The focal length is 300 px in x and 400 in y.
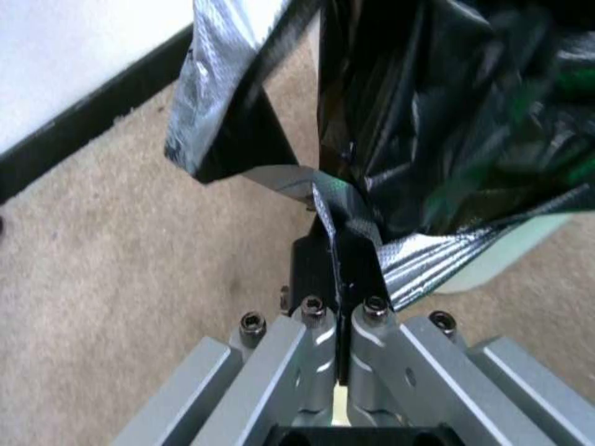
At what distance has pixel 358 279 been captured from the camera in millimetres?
117

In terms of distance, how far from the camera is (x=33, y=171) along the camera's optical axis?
0.49 meters

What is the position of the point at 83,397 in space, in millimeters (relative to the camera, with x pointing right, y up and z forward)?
(-255, -155, 354)

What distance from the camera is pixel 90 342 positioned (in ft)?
1.24

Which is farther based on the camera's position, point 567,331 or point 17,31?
point 17,31

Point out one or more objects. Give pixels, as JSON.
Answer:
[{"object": "bag", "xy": [434, 123]}, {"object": "bin", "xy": [496, 261]}]

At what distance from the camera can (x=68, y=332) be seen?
1.271 feet

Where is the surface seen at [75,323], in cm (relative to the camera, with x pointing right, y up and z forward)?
(-29.0, -9.8, 39.0)

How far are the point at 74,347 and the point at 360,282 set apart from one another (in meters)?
0.42

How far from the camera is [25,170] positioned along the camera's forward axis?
1.578 ft

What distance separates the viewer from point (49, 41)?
0.40 m

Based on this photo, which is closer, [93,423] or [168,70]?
[93,423]

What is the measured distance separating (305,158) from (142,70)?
286 mm

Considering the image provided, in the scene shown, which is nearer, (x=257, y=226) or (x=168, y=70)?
(x=257, y=226)

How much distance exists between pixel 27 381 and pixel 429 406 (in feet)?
1.61

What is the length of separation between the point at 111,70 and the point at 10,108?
0.14m

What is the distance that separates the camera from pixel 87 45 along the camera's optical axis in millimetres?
423

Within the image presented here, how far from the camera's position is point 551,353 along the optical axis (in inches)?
11.17
